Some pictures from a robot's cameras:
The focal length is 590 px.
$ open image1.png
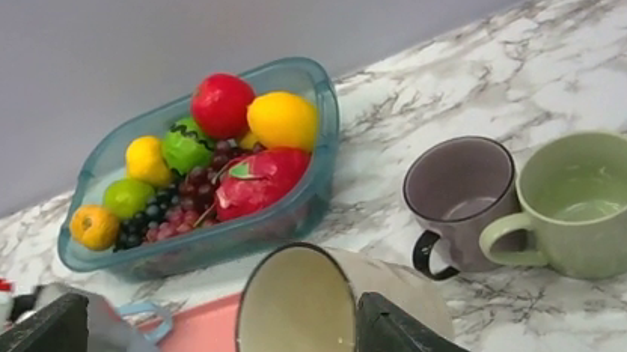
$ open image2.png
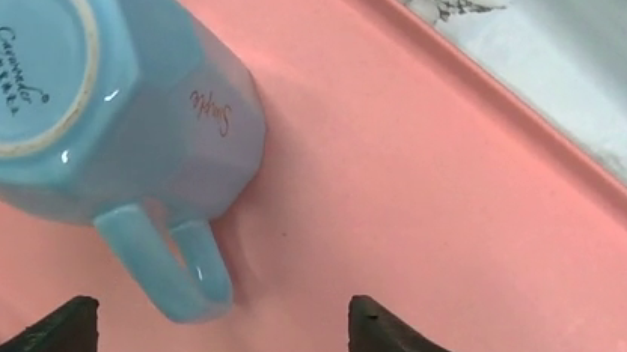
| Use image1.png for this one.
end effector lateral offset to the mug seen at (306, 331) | right 4cm |
